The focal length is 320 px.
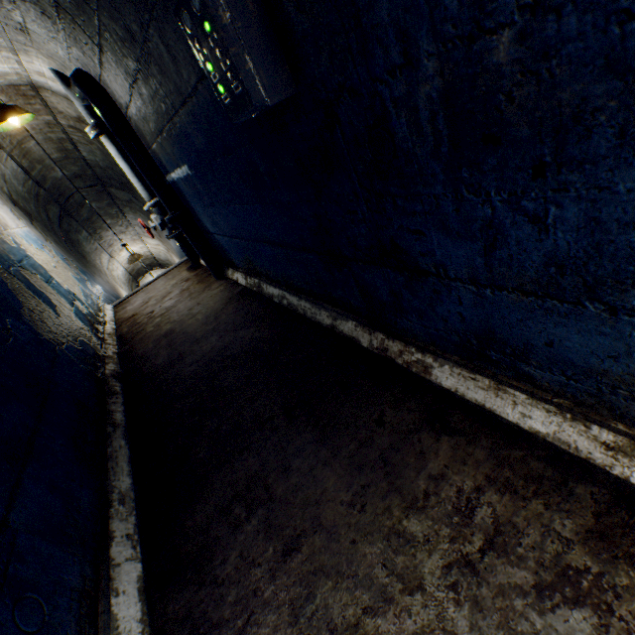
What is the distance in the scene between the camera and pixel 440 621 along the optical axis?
36.6 inches

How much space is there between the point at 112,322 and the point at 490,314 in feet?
16.2

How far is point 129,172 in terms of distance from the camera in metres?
4.44

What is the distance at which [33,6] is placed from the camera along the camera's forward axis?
8.18ft

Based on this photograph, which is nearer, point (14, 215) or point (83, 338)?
point (83, 338)

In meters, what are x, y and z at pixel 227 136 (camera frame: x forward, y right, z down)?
(1.77, -0.50, -1.01)

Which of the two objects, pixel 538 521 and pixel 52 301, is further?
pixel 52 301

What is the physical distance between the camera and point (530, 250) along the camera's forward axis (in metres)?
0.84

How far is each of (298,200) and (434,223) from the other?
0.81m

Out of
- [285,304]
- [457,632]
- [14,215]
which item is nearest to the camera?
[457,632]

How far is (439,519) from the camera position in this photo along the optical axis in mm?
1123

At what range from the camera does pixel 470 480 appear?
1.17 m

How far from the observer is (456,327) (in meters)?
1.29

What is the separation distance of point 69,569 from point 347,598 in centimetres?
107

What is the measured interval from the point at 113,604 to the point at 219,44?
2.07 m

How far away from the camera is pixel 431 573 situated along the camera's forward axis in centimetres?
102

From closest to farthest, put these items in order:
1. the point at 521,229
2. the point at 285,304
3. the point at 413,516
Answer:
the point at 521,229 → the point at 413,516 → the point at 285,304

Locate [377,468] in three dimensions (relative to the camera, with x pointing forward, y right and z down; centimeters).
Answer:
(136, 26, 65)

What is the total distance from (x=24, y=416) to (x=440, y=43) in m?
2.29

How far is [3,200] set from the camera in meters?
4.47

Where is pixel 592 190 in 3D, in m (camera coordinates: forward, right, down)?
(0.66, 0.57, -0.26)

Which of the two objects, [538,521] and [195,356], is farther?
[195,356]

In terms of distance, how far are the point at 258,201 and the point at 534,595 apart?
84.1 inches
